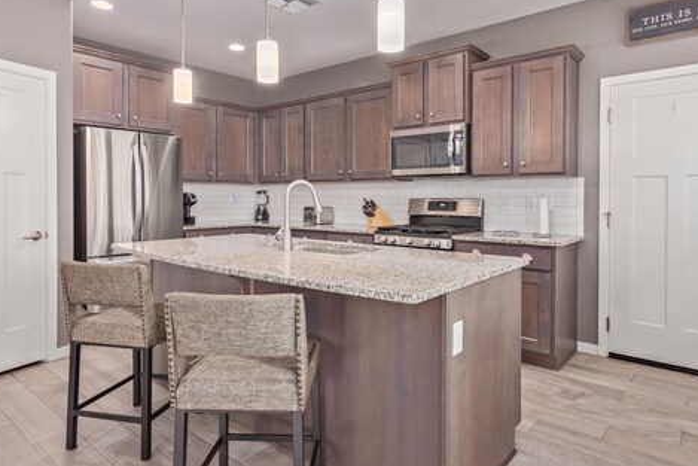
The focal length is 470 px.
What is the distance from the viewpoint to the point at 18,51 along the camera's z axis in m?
3.21

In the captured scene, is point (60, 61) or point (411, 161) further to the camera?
point (411, 161)

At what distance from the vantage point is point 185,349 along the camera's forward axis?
1.56m

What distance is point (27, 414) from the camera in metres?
2.70

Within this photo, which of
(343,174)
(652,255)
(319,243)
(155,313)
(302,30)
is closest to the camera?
(155,313)

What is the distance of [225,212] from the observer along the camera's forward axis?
229 inches

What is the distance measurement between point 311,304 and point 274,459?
30.6 inches

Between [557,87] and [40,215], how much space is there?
3.90m

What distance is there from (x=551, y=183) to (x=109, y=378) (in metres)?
3.57

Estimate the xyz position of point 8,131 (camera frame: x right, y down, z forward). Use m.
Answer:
(-2.33, -0.70, 3.21)

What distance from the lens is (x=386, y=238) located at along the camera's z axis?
13.5 feet

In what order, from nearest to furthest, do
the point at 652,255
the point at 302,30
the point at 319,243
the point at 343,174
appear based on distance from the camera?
the point at 319,243
the point at 652,255
the point at 302,30
the point at 343,174

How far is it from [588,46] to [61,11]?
399 centimetres

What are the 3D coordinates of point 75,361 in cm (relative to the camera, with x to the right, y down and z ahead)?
(-127, 59, 225)

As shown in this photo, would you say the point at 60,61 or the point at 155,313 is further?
the point at 60,61

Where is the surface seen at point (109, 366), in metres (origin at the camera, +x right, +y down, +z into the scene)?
(-1.69, 0.94, 3.42)

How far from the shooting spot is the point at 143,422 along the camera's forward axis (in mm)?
2178

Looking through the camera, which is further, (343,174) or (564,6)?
(343,174)

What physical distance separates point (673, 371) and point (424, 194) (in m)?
2.42

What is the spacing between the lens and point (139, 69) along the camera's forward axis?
4.43 metres

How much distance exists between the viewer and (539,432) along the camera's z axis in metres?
2.47

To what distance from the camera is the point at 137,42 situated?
4552mm

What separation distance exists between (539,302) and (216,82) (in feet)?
14.4
